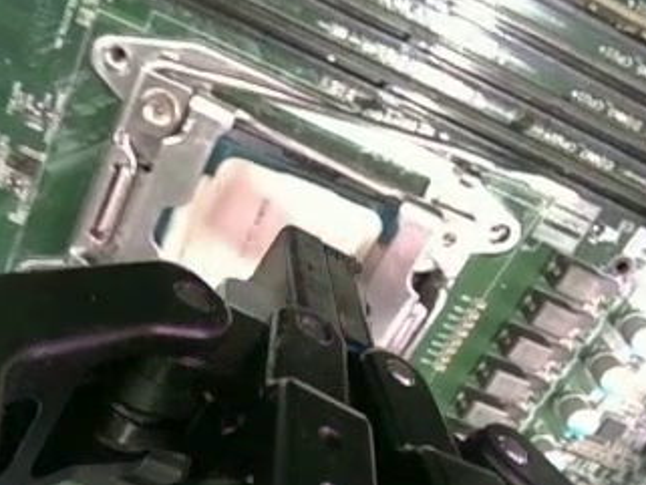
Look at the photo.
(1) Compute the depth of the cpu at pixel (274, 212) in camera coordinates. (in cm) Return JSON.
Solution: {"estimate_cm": 17.8}
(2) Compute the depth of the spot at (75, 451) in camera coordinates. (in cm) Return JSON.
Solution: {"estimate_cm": 10.2}
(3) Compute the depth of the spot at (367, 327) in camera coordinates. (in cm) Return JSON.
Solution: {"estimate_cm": 14.8}
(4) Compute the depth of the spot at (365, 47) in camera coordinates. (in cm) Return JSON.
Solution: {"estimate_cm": 17.1}
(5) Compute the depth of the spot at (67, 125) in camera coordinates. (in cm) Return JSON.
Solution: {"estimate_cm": 17.4}
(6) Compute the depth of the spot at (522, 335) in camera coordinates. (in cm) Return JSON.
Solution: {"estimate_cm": 19.9}
